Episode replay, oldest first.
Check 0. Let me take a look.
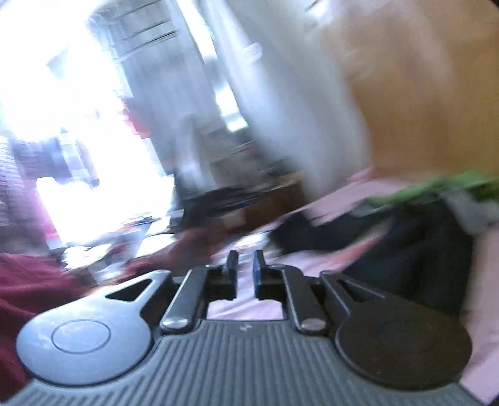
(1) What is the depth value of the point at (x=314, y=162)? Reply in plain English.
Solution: Close to 83.0 cm.
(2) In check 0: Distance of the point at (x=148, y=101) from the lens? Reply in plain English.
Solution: Depth: 179.9 cm.
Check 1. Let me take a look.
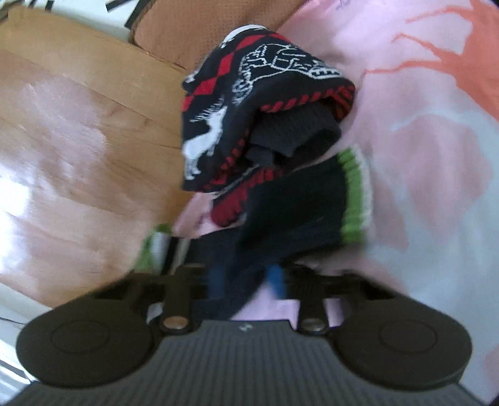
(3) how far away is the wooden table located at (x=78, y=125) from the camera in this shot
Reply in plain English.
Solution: 26.6 cm.
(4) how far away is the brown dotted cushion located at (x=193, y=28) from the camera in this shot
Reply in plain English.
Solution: The depth is 23.1 cm.
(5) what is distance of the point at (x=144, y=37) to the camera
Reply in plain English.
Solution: Roughly 22.5 cm.
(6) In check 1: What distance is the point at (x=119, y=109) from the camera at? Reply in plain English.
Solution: 27.2 cm.
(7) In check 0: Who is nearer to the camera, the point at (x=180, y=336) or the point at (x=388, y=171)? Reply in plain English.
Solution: Pretty sure it's the point at (x=180, y=336).
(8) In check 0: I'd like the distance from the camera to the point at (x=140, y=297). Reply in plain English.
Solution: The camera is 6.7 cm from the point at (x=140, y=297).
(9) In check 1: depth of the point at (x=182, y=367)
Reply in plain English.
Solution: It's 4.2 cm away.
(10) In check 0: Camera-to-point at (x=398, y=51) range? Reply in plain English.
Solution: Close to 33.9 cm.
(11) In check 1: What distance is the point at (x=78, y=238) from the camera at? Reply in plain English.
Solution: It's about 37.8 cm away.
